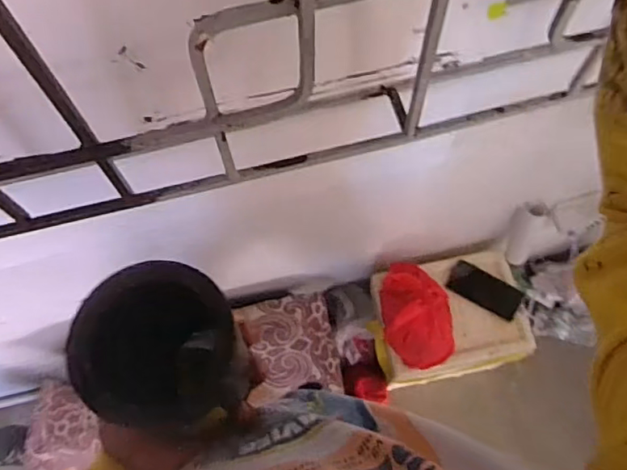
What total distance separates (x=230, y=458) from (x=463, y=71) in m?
0.533

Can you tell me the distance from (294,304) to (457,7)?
81.1 centimetres

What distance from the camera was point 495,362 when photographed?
1237mm

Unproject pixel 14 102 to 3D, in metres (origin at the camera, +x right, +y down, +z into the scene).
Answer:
(-0.296, -0.132, 0.546)

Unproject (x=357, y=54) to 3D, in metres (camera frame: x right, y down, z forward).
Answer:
(0.049, -0.202, 0.617)

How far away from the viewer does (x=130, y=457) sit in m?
0.442

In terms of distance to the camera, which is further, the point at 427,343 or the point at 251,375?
the point at 427,343

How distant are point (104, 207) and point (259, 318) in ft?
2.127

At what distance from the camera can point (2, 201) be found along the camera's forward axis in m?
0.556

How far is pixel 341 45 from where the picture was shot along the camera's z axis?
0.601 m

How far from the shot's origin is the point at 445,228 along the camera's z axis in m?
1.265

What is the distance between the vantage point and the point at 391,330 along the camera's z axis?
122.5cm

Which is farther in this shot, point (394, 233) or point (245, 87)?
point (394, 233)

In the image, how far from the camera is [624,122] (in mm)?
252

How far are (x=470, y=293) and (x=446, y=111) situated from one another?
0.620 meters

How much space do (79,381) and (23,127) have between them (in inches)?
13.73

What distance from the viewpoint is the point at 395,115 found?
0.669 metres

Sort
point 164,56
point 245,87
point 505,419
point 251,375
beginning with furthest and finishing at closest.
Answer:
point 505,419 → point 245,87 → point 164,56 → point 251,375

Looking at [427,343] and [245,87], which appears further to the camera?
[427,343]

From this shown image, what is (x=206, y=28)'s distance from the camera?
1.360ft

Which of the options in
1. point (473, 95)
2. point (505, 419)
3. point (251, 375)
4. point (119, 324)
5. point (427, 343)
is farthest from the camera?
point (505, 419)

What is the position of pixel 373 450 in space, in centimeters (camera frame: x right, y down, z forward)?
(3.6, 12.9, 33.0)

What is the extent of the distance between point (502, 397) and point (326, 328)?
0.546 m
